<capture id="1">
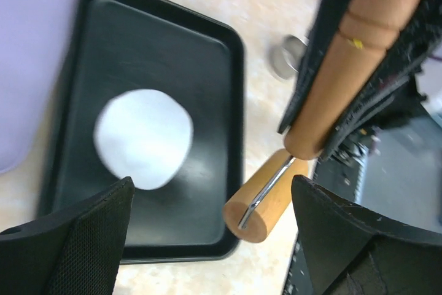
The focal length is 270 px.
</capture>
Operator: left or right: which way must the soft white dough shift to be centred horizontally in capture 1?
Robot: Right
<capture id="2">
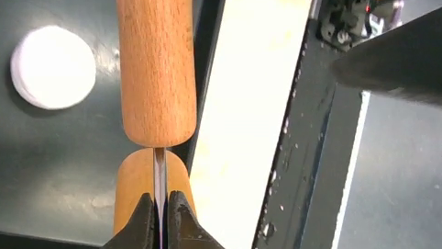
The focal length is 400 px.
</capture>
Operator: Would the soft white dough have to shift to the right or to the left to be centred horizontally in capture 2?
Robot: Right
